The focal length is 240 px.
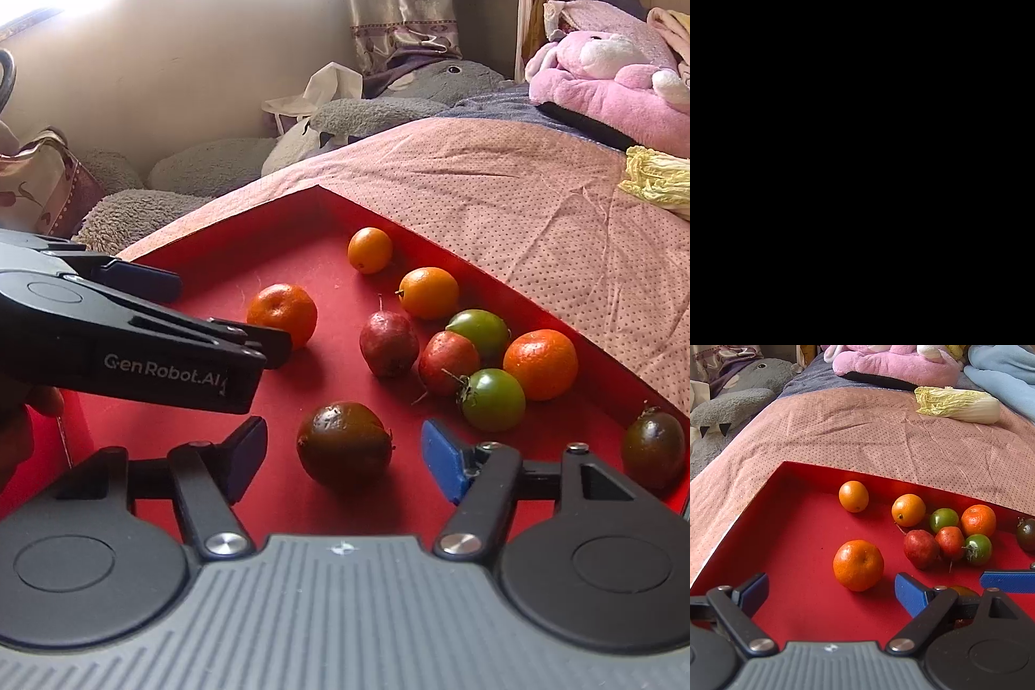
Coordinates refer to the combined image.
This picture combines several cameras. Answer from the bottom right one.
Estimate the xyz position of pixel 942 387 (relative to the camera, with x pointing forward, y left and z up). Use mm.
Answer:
(533, -216, 332)

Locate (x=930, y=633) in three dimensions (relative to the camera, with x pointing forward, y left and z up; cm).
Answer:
(6.6, -2.2, -3.6)

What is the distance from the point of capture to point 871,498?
0.867ft

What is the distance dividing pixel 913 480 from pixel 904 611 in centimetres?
18.3

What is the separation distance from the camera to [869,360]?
21.08 inches

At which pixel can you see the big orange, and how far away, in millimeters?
(857,565), 170 millimeters

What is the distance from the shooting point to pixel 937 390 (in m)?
0.471

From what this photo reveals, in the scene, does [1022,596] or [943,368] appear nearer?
[1022,596]

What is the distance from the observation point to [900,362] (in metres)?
0.516

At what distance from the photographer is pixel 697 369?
0.962 meters

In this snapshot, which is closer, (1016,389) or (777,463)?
(777,463)

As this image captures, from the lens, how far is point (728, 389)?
0.951m

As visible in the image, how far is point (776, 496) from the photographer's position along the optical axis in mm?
245

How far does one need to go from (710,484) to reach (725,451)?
85 mm

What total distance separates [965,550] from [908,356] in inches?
21.30

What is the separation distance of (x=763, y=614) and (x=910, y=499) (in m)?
0.171

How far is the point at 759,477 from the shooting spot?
0.281 meters

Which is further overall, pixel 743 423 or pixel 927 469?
pixel 743 423
